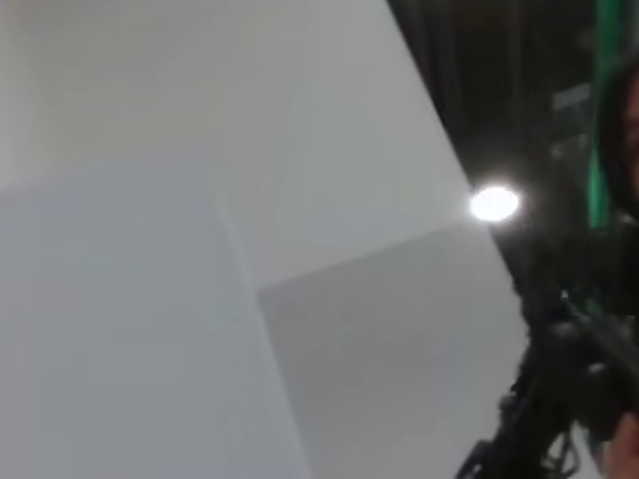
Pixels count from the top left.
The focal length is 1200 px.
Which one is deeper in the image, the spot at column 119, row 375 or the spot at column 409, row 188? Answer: spot at column 409, row 188
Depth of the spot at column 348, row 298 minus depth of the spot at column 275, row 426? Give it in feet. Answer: 3.6
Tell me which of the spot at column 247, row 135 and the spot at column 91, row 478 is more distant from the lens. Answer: spot at column 247, row 135
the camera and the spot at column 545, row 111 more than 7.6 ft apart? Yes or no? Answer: yes
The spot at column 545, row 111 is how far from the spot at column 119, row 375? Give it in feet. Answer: 12.2
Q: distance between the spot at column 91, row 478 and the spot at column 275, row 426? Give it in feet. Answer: 0.5
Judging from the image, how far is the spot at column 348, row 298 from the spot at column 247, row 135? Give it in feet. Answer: 1.4
